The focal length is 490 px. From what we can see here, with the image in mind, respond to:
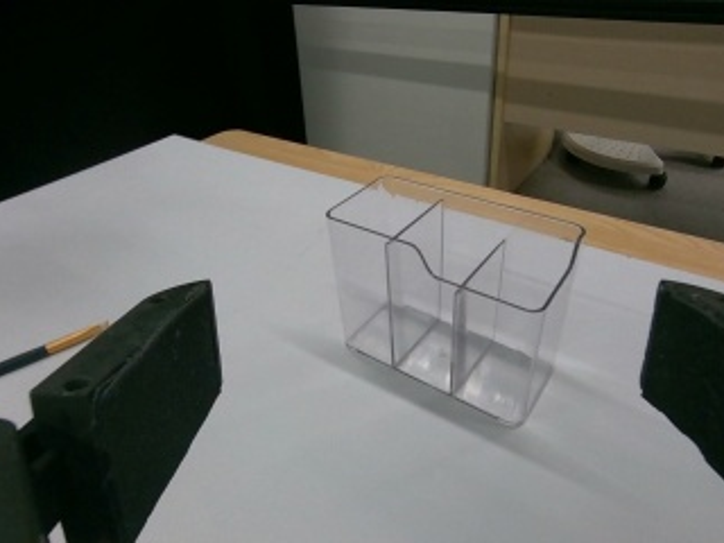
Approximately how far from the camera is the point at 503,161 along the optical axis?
1.591m

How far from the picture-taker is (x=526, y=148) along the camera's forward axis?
1.735 metres

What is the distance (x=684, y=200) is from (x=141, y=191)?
1.733 m

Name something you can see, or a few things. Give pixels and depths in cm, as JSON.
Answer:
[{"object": "holder", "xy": [451, 297], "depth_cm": 24.3}, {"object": "pencil", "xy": [10, 365], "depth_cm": 33.6}]

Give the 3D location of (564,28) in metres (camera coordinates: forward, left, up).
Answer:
(1.255, -0.530, 0.637)

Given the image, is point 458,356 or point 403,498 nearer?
point 403,498

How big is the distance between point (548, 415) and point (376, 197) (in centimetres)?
16.1

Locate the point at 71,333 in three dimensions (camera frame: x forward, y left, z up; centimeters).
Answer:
(35.8, 20.6, -4.4)

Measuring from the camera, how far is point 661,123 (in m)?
1.239

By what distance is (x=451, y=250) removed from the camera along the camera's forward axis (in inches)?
11.88

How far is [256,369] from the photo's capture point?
320mm

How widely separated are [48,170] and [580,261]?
4.559ft

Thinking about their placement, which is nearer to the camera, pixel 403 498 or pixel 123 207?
pixel 403 498

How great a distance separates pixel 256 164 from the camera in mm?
599

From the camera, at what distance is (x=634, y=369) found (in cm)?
29.2

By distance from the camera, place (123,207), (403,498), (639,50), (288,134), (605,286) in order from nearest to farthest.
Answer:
(403,498), (605,286), (123,207), (639,50), (288,134)

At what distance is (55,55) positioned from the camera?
1.257 m

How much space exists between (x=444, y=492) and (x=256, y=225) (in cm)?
31.3
